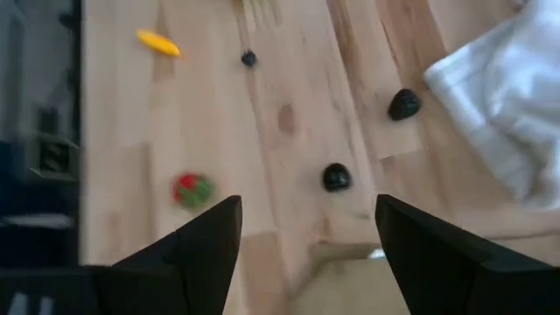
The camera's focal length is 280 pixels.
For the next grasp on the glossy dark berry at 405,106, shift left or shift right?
right
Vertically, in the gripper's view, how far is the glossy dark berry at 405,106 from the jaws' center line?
up by 0.014m
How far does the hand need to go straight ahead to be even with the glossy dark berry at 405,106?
0.133m
